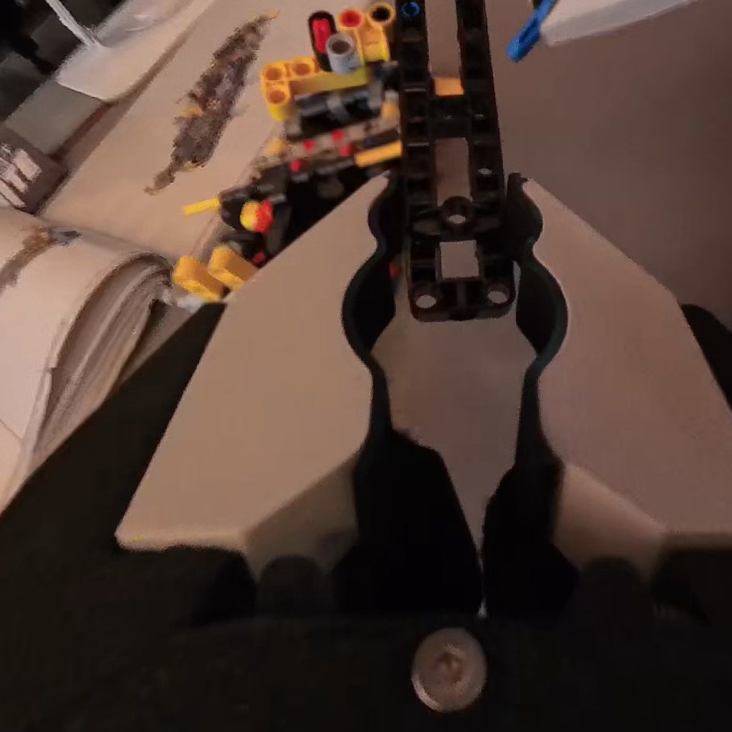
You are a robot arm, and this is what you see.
### Need to know the nearer one: the blue pin at column 530, row 31 or point column 595, row 258.
point column 595, row 258

### Is the distance from the camera to point column 636, row 94 smaller than the distance from the camera to point column 271, row 54? True or false?
true

### Tell me whether point column 699, row 730 is closer to the camera than point column 434, row 354. True or false?
true

### How far is point column 495, row 535 from where the picture was taken in cm? Roughly is fine.
19

### Range to point column 430, row 441 in cm? Roughly is fine.
21

